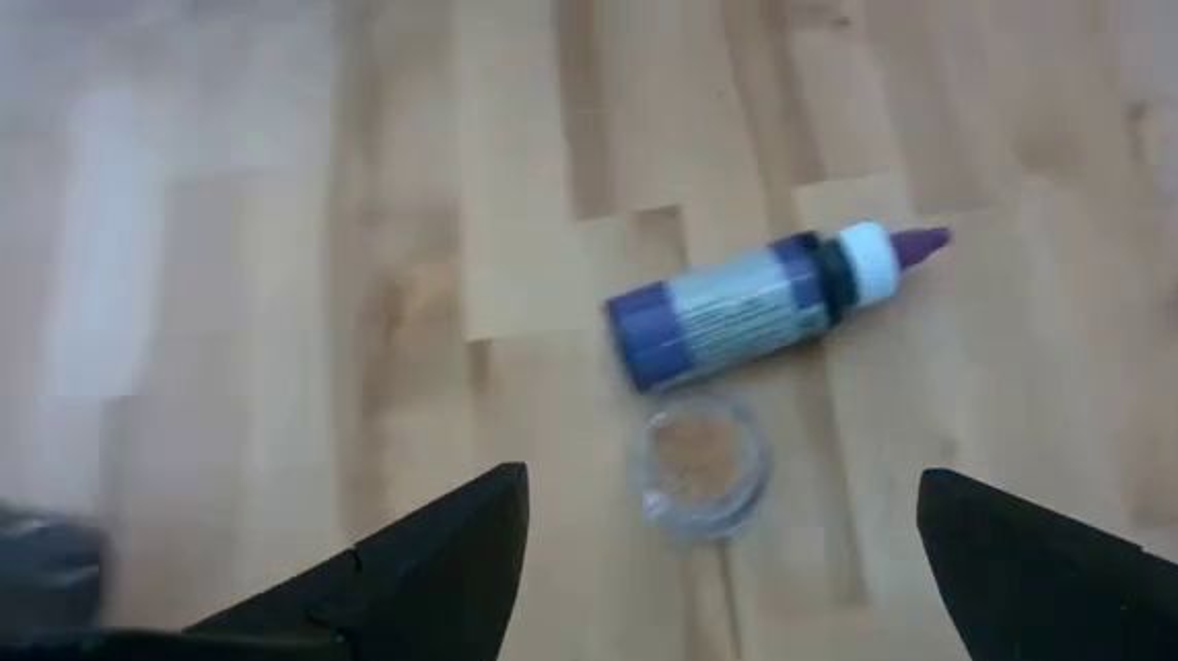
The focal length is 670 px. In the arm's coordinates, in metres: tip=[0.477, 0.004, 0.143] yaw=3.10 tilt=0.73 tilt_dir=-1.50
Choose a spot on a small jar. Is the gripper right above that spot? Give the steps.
Small jar: at (703, 462)
Spot straight below the gripper: (737, 569)
Gap right in the picture ~ -0.008 m
Gap up in the picture ~ 0.022 m
Picture right, in the arm's axes = (cos(yaw), sin(yaw)) = (cos(3.10), sin(3.10)) = (-0.999, 0.042)
Picture up, in the arm's axes = (-sin(yaw), cos(yaw)) = (-0.042, -0.999)
Move = gap right * picture right + gap up * picture up = -0.008 * (-0.999, 0.042) + 0.022 * (-0.042, -0.999) = (0.007, -0.022) m
Goal = tip + move = (0.477, 0.004) + (0.007, -0.022) = (0.484, -0.018) m
Distance to move = sqrt(0.007**2 + (-0.022)**2) = 0.023 m
Lined up (within 0.02 m)? 0.023 >= 0.02, so no
